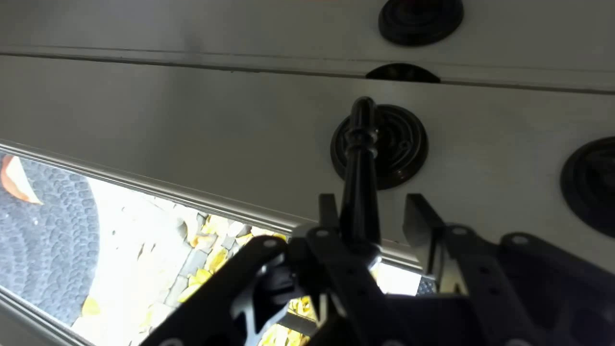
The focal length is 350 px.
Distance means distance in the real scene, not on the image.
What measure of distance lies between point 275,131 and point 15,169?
91.1cm

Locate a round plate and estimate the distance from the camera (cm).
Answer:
(406, 154), 22.4 cm

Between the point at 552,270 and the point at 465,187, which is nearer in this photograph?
the point at 552,270

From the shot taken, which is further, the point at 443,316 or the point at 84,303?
the point at 84,303

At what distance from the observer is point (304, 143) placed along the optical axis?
0.26 meters

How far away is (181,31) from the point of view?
0.39 meters

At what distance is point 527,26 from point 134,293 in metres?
1.38

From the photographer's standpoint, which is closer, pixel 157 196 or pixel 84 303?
pixel 157 196

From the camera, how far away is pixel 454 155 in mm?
223

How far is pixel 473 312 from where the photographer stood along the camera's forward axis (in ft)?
0.28

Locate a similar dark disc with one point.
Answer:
(593, 187)

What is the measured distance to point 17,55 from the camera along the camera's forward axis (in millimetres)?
491

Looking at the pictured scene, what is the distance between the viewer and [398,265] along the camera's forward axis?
20.8cm

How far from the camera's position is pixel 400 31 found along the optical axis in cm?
28.4

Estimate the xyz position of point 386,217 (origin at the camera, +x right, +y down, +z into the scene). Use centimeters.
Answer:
(4.7, 2.6, 21.5)

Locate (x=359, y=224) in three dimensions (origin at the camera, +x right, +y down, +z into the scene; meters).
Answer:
(0.021, 0.021, 0.152)

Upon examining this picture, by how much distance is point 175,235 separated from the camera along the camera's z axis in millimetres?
1365

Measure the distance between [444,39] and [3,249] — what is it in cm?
109.3
